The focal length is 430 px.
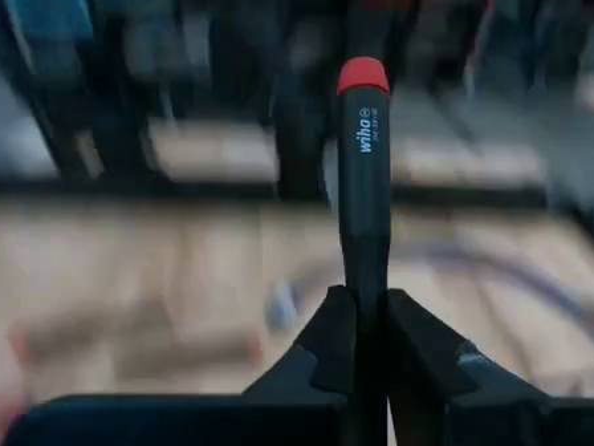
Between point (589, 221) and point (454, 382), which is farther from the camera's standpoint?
point (589, 221)

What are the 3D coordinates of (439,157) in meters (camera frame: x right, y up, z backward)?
(0.222, 0.102, -0.649)

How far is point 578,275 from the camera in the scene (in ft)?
1.472

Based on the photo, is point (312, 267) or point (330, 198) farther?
point (330, 198)

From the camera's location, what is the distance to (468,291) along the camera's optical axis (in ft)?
1.377

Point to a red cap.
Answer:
[363, 77]

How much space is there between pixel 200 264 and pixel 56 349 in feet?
0.457

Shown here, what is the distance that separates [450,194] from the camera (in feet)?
1.770

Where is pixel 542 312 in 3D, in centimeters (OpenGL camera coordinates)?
(24.3, -8.8, -40.1)

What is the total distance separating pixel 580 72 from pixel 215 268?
3988 millimetres

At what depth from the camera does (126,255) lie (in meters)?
0.435

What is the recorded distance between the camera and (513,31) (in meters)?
3.199

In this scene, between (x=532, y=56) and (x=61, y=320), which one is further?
(x=532, y=56)

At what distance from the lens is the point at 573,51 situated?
3.307 meters

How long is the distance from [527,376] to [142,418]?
1.266 ft

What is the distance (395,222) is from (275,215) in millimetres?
144

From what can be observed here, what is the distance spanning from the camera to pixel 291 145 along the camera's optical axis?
0.469 m

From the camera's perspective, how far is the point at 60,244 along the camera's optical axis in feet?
1.450
